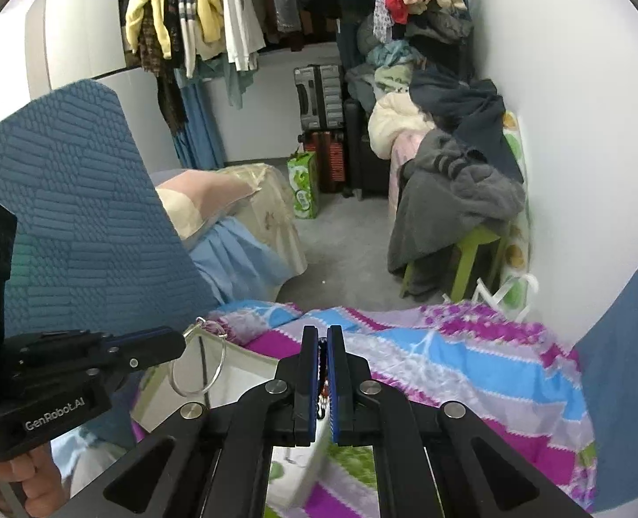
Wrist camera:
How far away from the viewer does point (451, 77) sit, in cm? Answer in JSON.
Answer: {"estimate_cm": 78.1}
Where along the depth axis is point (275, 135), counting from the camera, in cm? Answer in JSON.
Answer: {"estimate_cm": 212.0}
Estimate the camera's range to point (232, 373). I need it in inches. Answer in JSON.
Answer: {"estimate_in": 16.4}
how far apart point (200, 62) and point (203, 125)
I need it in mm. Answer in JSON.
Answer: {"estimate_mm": 781}
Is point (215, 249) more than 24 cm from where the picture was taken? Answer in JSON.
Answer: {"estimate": true}
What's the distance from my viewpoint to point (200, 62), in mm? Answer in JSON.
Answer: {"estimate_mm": 1279}
